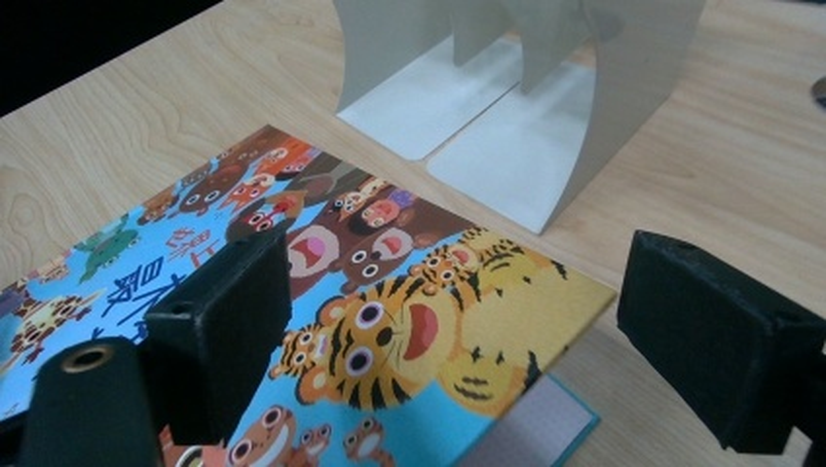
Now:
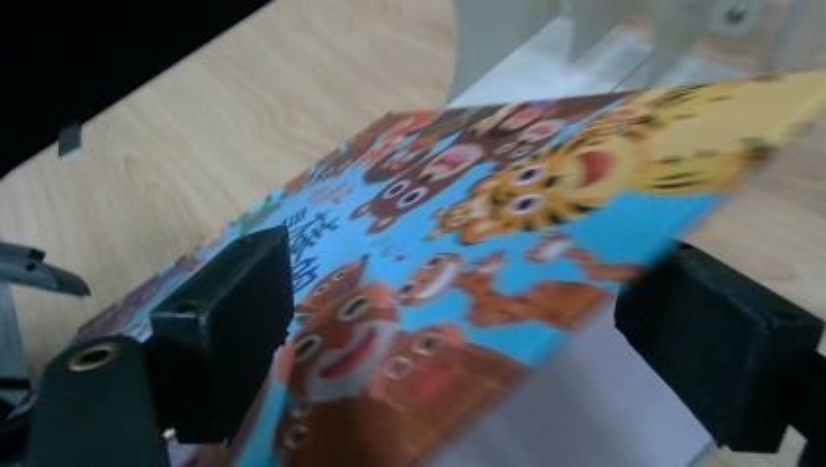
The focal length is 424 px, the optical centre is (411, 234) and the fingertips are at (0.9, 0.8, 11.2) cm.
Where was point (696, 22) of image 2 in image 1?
[575, 29]
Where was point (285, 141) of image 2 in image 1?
[173, 149]
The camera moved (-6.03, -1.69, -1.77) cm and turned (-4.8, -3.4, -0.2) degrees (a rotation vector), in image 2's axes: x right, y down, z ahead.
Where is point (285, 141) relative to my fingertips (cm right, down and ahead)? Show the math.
Same point in image 1: (173, 149)
Lens distortion: small
Without the rotation = (173, 149) rotated by (4.8, 3.4, 0.2) degrees = (201, 114)
Disparity in x = 201 - 285 = -84 px
Pixels from centre = 201 - 411 = -210 px
Depth = (focal length * move right - pixels from centre * move ahead) / disparity = (424 * (-6.03) - (-210) * (-1.77)) / (-84) = (-2556.72 - 371.7) / (-84) = -2928.42 / (-84) = 34.9 cm
Right of the camera = (x - centre x) * depth / focal length = (285 - 411) * 34.9 / 424 = -10.4 cm
Down from the camera = (y - centre y) * depth / focal length = (141 - 234) * 34.9 / 424 = -7.7 cm
Offset = (right, down, depth) - fingertips = (-10.4, -7.7, 34.9) - (0.9, 0.8, 11.2) = (-11.3, -8.5, 23.7) cm
Would closing now pinch that exact spot? no
